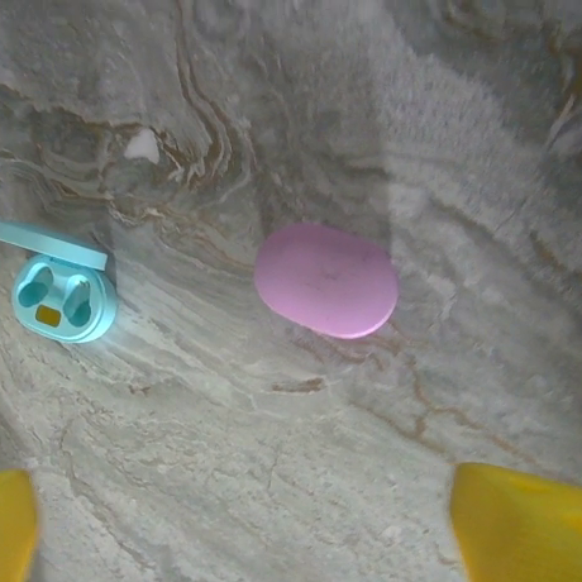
If a printed copy of the photo were rotated by 180 degrees once, where would the teal charging case located at (63, 296) be, right or left?
Answer: right
Which way, right or left, should you tell someone standing behind the camera and facing the same way to turn so the teal charging case located at (63, 296) is straight ahead?
Answer: left
